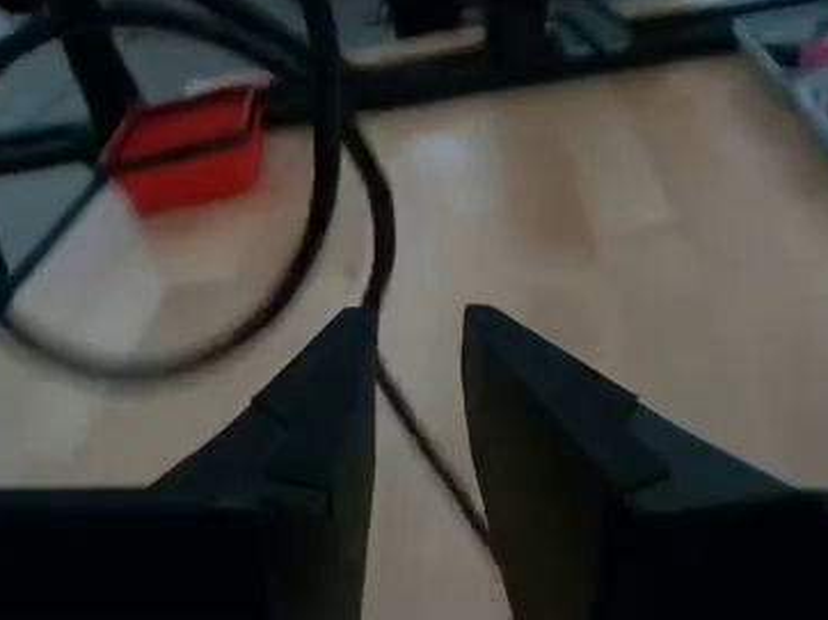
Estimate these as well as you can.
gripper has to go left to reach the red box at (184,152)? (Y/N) Y.
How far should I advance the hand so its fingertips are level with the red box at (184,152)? ~41.5 centimeters.
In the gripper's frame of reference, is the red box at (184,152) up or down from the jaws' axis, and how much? Down: 9.1 centimeters.
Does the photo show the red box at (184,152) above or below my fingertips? Above.
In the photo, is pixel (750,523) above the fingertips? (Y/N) N.
